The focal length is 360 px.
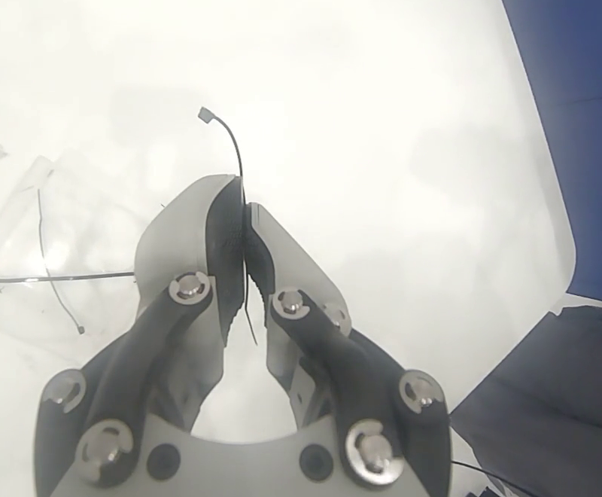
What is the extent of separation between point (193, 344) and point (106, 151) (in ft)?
0.637

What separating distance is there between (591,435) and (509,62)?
55.8 centimetres

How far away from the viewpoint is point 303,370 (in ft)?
0.281

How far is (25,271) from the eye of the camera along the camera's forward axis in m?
0.210

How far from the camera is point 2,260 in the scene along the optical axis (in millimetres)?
203

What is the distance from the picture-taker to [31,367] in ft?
0.721

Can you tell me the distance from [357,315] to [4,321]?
274 millimetres

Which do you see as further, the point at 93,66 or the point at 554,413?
the point at 554,413

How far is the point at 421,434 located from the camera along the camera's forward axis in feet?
0.237

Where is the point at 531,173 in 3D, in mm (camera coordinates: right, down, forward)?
(258, -84, 428)

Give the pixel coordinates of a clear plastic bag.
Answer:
(4, 251)

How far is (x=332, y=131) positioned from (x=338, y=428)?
0.890ft

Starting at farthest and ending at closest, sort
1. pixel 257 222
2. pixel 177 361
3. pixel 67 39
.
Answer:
pixel 67 39, pixel 257 222, pixel 177 361

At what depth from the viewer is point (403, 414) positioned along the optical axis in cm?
7.5

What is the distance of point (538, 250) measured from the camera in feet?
1.472

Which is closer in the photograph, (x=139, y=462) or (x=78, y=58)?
(x=139, y=462)

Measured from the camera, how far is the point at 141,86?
227 mm

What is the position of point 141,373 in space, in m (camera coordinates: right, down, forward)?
(-0.032, 0.026, 0.071)
